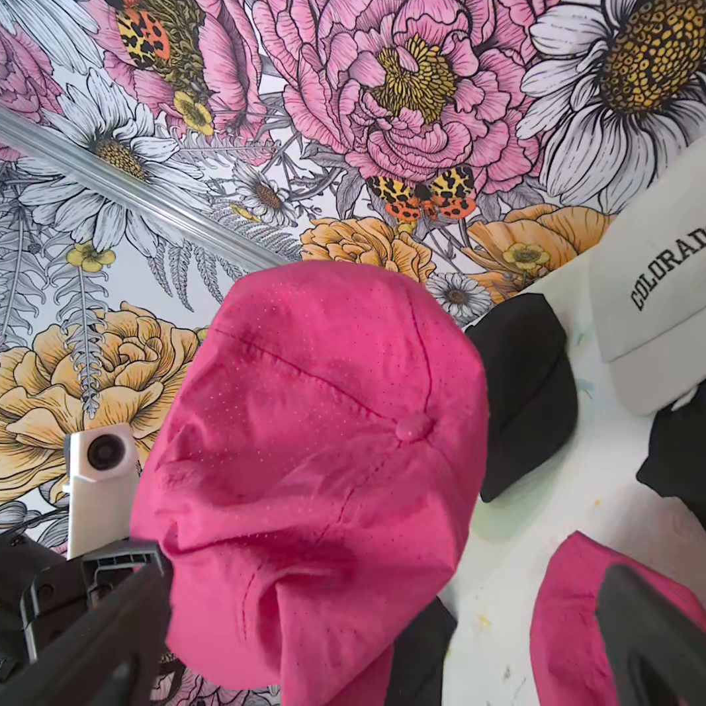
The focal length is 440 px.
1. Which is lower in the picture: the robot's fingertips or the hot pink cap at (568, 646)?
the hot pink cap at (568, 646)
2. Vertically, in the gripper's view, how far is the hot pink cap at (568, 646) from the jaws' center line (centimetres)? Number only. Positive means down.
19.9
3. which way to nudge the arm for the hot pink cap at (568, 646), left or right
right
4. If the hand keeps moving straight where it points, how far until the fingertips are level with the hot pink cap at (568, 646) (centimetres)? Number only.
10.2
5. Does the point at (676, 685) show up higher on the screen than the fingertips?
no
